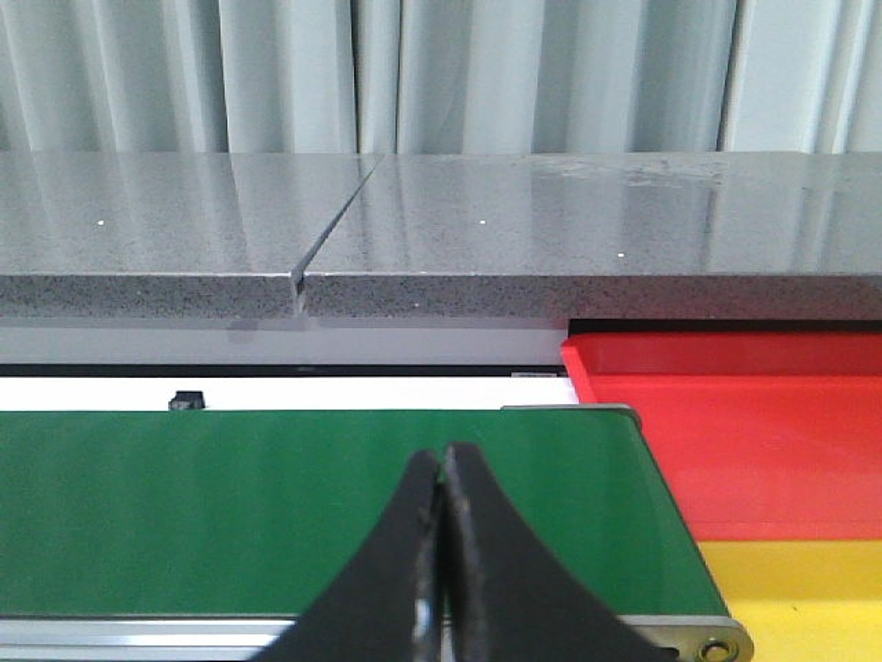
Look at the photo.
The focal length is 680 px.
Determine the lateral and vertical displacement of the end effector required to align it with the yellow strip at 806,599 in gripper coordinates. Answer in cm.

right by 18.1, down by 18.3

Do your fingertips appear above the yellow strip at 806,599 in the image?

yes

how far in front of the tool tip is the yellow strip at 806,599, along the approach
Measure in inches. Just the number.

6.9

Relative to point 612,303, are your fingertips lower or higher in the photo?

lower

